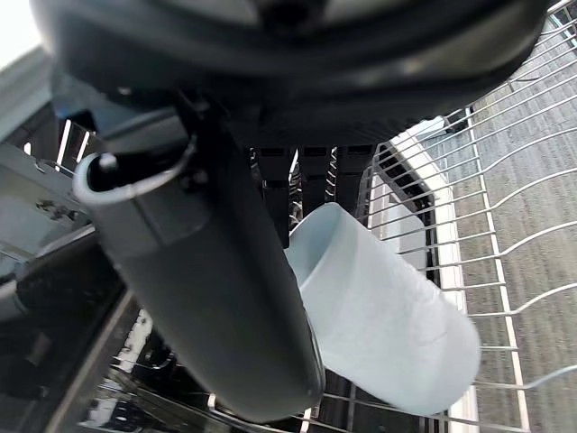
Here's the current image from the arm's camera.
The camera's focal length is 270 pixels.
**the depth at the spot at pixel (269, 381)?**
I'd estimate 69mm.

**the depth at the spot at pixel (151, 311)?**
I'd estimate 58mm.

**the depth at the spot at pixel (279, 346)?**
I'd estimate 66mm.

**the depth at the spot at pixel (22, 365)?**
I'd estimate 145mm.

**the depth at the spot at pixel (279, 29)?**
I'd estimate 40mm.

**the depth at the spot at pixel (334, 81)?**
I'd estimate 47mm.

